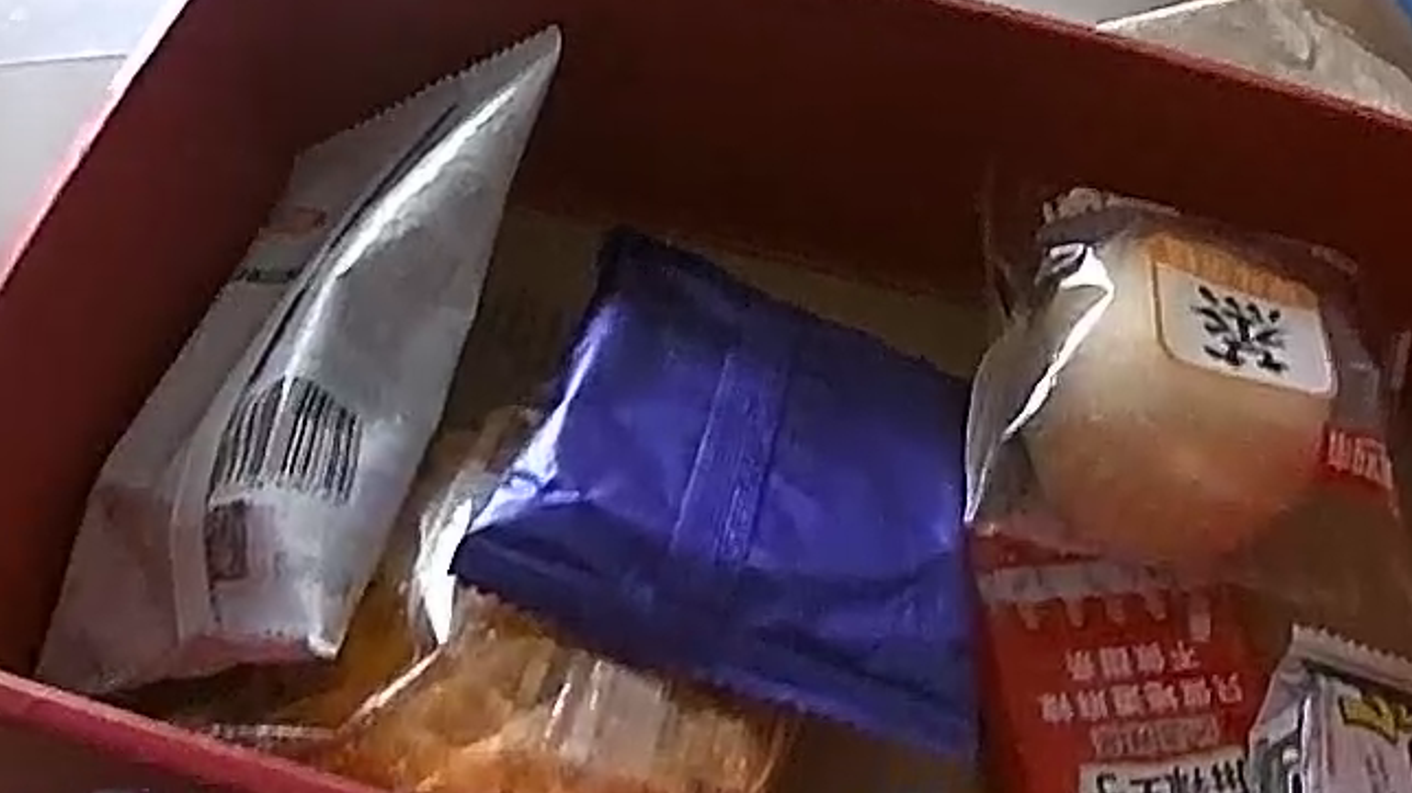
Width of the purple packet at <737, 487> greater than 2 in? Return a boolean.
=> true
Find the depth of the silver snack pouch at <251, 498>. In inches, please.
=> 9.3 in
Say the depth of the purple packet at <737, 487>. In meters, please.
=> 0.247 m
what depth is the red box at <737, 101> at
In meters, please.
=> 0.309 m
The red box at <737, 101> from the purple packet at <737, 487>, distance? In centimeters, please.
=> 9.6 cm
